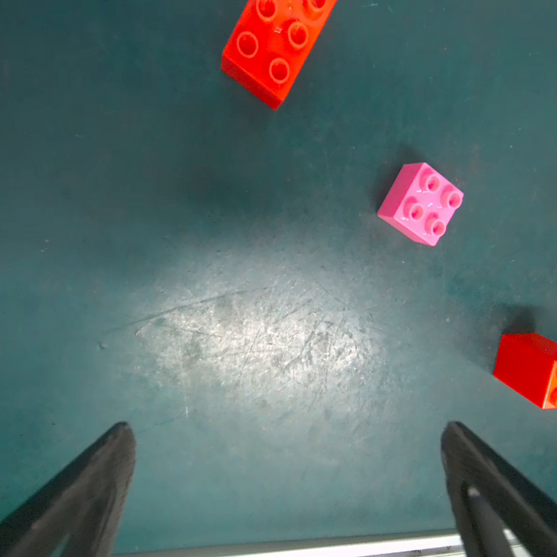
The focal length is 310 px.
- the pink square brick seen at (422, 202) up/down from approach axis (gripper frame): Up 0.044 m
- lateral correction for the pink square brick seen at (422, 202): Right 0.071 m
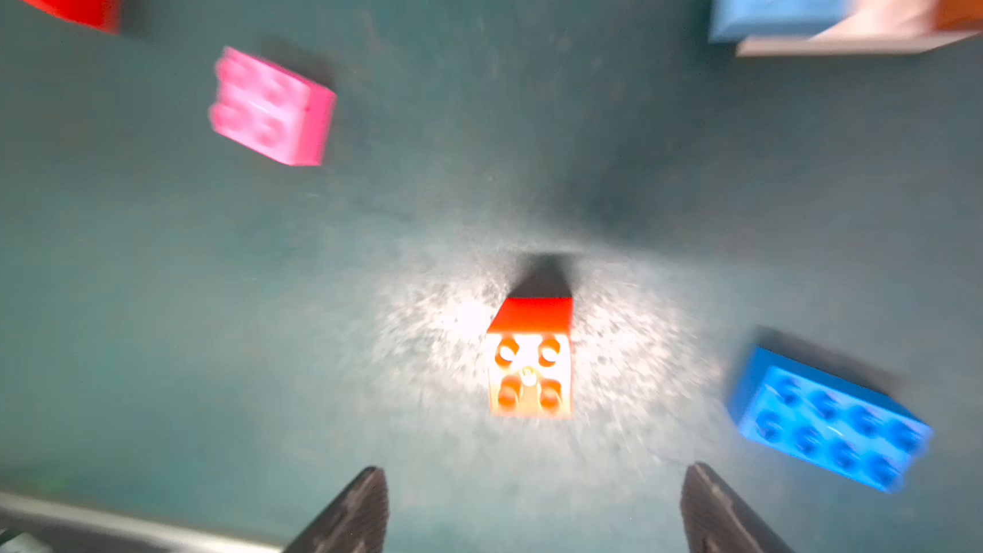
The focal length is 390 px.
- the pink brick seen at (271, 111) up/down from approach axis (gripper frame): Up 0.073 m
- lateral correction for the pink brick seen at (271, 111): Left 0.109 m
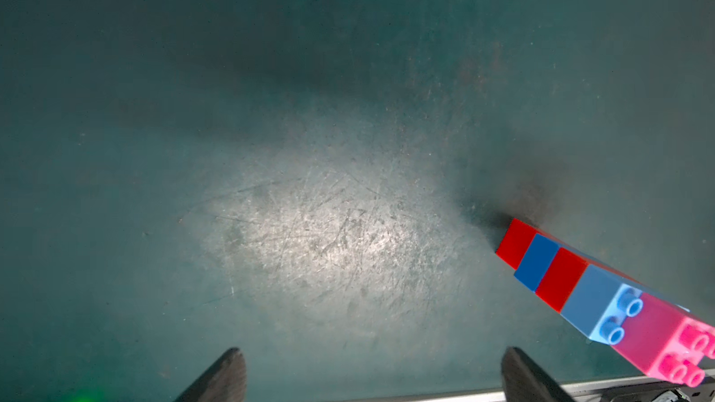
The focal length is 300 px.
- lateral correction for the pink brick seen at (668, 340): Right 0.135 m
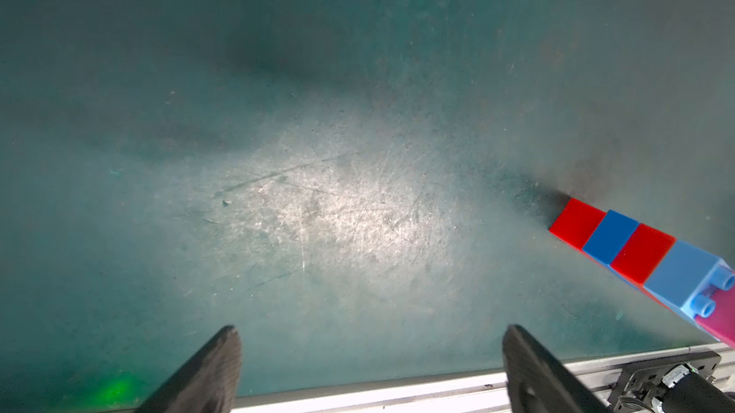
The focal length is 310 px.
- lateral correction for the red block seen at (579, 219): Right 0.154 m
